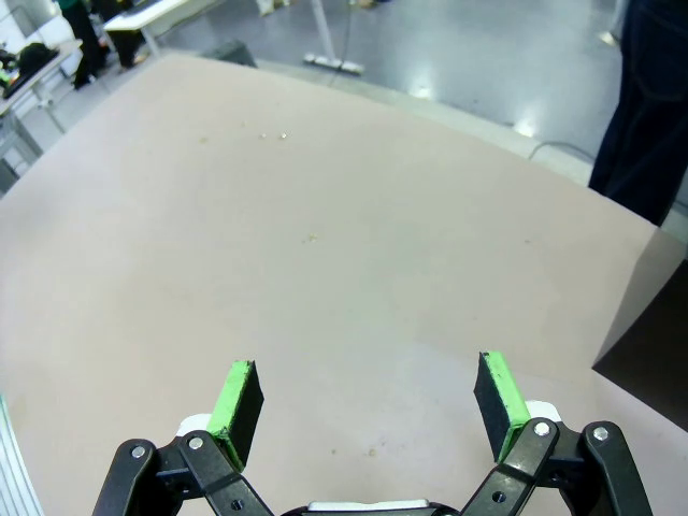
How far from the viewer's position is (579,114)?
1.59 metres

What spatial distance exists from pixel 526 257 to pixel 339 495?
0.764 ft

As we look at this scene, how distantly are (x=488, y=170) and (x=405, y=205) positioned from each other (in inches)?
3.67

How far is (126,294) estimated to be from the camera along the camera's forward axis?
374 millimetres

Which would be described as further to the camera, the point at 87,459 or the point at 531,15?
the point at 531,15

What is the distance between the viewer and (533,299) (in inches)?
11.01

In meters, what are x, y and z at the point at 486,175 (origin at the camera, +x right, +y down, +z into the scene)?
(0.138, -0.089, 0.356)

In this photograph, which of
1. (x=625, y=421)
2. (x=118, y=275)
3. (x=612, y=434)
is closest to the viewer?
(x=612, y=434)

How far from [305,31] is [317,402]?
3132 millimetres

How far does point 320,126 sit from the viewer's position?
1.482 ft

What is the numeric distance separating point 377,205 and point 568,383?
22.7 cm

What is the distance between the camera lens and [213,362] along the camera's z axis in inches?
12.17

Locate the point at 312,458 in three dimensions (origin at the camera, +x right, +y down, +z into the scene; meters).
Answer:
(-0.022, 0.133, 0.252)

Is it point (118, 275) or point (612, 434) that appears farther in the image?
point (118, 275)

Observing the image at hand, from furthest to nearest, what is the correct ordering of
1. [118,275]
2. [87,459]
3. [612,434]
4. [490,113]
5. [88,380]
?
1. [490,113]
2. [118,275]
3. [88,380]
4. [87,459]
5. [612,434]

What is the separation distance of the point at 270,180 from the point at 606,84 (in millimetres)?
2238

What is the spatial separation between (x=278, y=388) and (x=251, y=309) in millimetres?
78

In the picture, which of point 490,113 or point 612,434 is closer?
point 612,434

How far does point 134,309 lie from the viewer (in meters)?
0.36

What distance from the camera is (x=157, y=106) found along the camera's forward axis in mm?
607

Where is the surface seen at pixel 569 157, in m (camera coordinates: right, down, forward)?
(0.971, -0.475, 1.452)

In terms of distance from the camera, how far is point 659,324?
0.16 m

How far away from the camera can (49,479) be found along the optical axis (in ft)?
0.89
